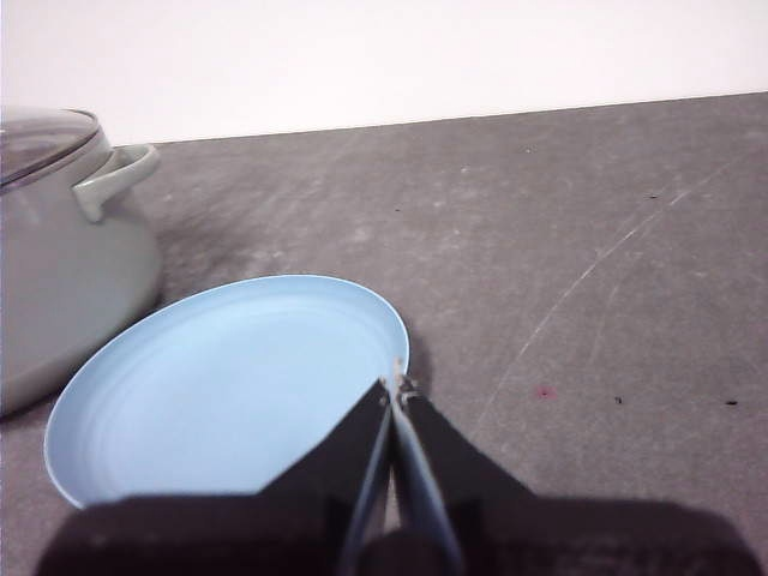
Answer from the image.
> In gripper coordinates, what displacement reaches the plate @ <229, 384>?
9.8 centimeters left, 10.1 centimeters down, 16.7 centimeters forward.
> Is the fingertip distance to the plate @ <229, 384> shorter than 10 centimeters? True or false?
False.
